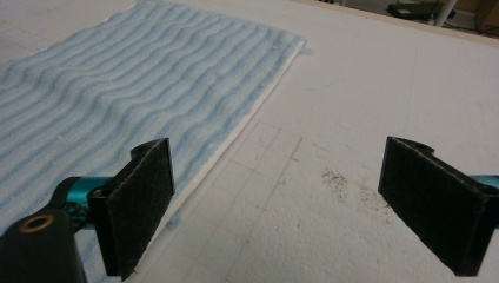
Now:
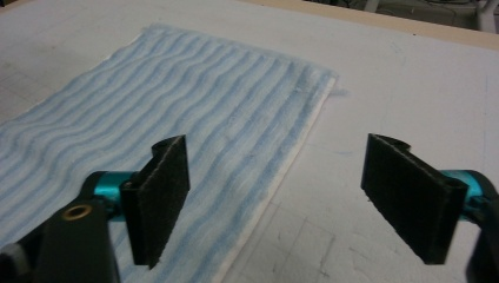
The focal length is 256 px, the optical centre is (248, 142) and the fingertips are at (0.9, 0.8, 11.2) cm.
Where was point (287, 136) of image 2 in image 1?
[266, 76]
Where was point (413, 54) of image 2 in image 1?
[365, 30]
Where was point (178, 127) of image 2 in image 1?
[175, 69]
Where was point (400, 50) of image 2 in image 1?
[355, 27]
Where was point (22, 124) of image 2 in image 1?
[30, 62]
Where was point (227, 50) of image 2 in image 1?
[215, 19]
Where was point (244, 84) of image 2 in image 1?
[229, 42]
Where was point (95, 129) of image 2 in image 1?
[100, 69]
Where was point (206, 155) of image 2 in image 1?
[200, 86]
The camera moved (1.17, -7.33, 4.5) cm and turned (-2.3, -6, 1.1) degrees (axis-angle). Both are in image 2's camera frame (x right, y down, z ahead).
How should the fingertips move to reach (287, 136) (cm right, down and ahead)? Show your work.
In image 1: (266, 76)
Lens distortion: small
Without the rotation = (266, 76) rotated by (2.3, 6, -1.1) degrees = (292, 63)
Disparity in y = 63 − 136 = -73 px
Pixels from centre = 63 − 142 = -79 px
Depth = (focal length × move down − pixels from centre × move ahead) / disparity = (256 × (-7.33) − (-79) × 4.5) / (-73) = (-1876.48 − (-355.5)) / (-73) = -1520.98 / (-73) = 20.8 cm
Right of the camera = (x − centre x) × depth / focal length = (287 − 248) × 20.8 / 256 = 3.2 cm
Down from the camera = (y − centre y) × depth / focal length = (136 − 142) × 20.8 / 256 = -0.5 cm
From the fingertips = (right, down, depth) − fingertips = (3.2, -0.5, 20.8) − (0.9, 0.8, 11.2) = (2.3, -1.3, 9.6) cm
If I closed now, would that point be between the fingertips? no
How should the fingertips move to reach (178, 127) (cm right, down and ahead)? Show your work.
In image 1: (175, 69)
Lens distortion: small
Without the rotation = (175, 69) rotated by (2.3, 6, -1.1) degrees = (201, 61)
Disparity in y = 61 − 127 = -66 px
Pixels from centre = 61 − 142 = -81 px
Depth = (focal length × move down − pixels from centre × move ahead) / disparity = (256 × (-7.33) − (-81) × 4.5) / (-66) = (-1876.48 − (-364.5)) / (-66) = -1511.98 / (-66) = 22.9 cm
Right of the camera = (x − centre x) × depth / focal length = (178 − 248) × 22.9 / 256 = -6.3 cm
Down from the camera = (y − centre y) × depth / focal length = (127 − 142) × 22.9 / 256 = -1.3 cm
From the fingertips = (right, down, depth) − fingertips = (-6.3, -1.3, 22.9) − (0.9, 0.8, 11.2) = (-7.2, -2.1, 11.7) cm
If I closed now, would that point be between the fingertips? no
